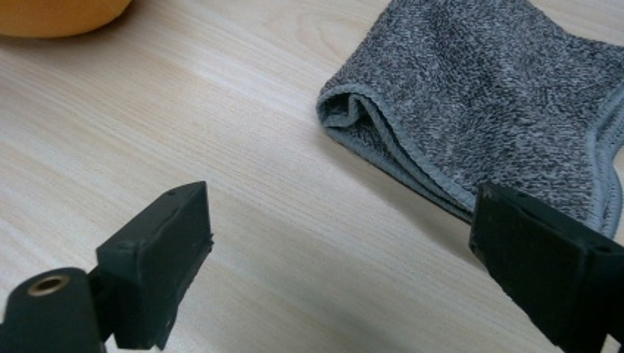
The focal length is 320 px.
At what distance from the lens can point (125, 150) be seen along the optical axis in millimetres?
160

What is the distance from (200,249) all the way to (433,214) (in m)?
0.109

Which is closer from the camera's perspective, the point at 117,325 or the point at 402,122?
the point at 117,325

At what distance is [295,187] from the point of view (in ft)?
0.506

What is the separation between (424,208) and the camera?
0.498 ft

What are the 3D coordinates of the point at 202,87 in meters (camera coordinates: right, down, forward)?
(-0.060, -0.049, 0.177)

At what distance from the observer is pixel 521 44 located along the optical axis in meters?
0.159

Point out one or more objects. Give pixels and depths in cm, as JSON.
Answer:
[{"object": "towel", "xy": [501, 94], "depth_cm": 14.2}]

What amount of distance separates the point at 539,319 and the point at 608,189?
0.109 m

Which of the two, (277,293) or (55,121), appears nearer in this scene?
(277,293)

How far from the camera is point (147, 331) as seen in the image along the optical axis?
0.207ft

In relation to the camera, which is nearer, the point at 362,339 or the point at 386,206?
the point at 362,339

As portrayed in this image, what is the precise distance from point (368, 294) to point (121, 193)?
0.404 ft

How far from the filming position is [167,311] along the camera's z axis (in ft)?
0.227

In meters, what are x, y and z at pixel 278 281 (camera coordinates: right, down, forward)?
(-0.014, 0.045, 0.137)

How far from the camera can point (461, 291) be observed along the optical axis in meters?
0.137

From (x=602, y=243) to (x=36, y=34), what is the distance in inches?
9.74

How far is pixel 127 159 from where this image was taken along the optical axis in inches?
6.23
